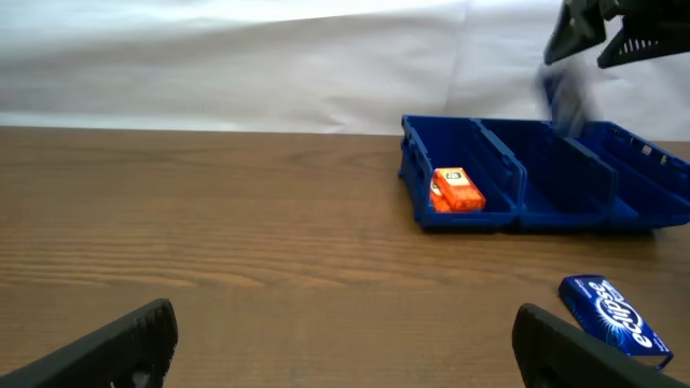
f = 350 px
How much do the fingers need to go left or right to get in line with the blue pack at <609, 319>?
Something like 8.0 in to the right.
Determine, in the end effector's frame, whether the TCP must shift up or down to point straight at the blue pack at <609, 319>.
In gripper coordinates, the vertical direction toward the blue pack at <609, 319> is down.
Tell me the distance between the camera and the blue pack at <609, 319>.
Approximately 10.6 in.
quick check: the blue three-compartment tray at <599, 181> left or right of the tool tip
Should be right.
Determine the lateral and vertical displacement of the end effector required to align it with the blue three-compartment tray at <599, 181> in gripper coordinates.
Go 10.4 in to the right and 3.1 in down.
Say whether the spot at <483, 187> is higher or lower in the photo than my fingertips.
In the photo, the spot at <483, 187> appears higher than the fingertips.
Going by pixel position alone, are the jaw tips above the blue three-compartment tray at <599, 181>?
No.
